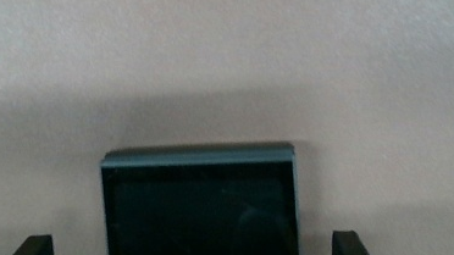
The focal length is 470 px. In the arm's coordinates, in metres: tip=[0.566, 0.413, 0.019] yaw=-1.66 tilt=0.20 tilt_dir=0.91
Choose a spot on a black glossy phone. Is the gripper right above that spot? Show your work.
Black glossy phone: pixel (201, 245)
Going straight down, the gripper lands at: (196, 237)
Error right in the image: about 0.001 m
Error up in the image: about -0.003 m
Image right, in the arm's axes = (cos(yaw), sin(yaw)) = (cos(-1.66), sin(-1.66)) = (-0.089, -0.996)
Image up, in the arm's axes = (-sin(yaw), cos(yaw)) = (0.996, -0.089)
Move = error right * image right + error up * image up = 0.001 * (-0.089, -0.996) + (-0.003) * (0.996, -0.089) = (-0.003, -0.001) m
New position = tip + move = (0.566, 0.413) + (-0.003, -0.001) = (0.563, 0.412) m
Length of the move = sqrt((-0.003)^2 + (-0.001)^2) = 0.003 m
Lined up (within 0.02 m)? 0.003 < 0.02, so yes
